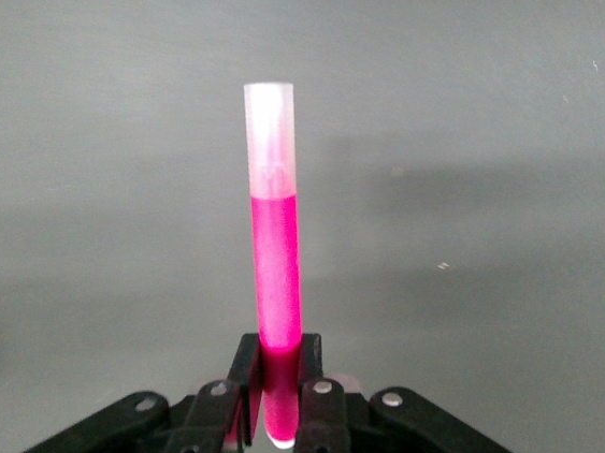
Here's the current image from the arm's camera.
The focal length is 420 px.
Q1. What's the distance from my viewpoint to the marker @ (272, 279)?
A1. 13.9 centimeters

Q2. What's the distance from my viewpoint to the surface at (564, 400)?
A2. 31.1 centimeters

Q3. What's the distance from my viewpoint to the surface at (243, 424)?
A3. 12.6 centimeters

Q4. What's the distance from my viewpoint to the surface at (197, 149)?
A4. 27.1 centimeters

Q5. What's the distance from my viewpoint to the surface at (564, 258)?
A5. 28.3 centimeters

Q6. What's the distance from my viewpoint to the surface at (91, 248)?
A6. 29.1 centimeters

